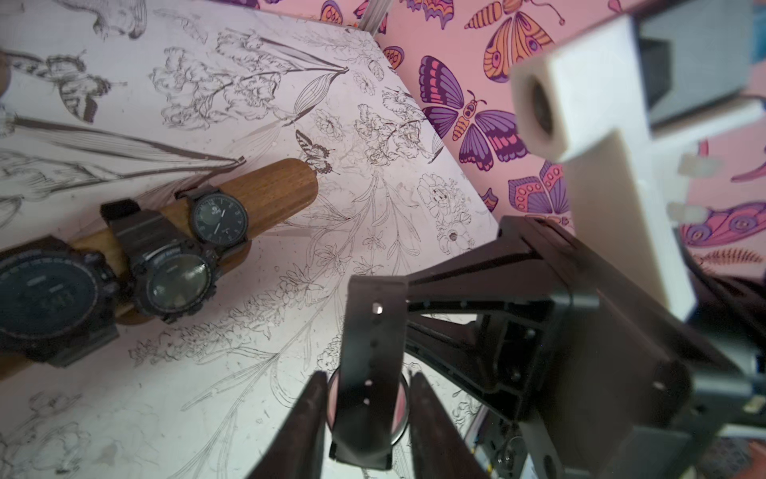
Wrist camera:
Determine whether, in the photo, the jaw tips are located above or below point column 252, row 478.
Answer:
The jaw tips appear above point column 252, row 478 in the photo.
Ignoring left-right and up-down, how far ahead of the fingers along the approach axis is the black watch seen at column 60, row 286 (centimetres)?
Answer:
Still 5 cm.
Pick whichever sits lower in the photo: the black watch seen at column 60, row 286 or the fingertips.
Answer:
In the photo, the fingertips appear lower than the black watch seen at column 60, row 286.
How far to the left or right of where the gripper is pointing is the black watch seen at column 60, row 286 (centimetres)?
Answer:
From here, 17 cm to the left.
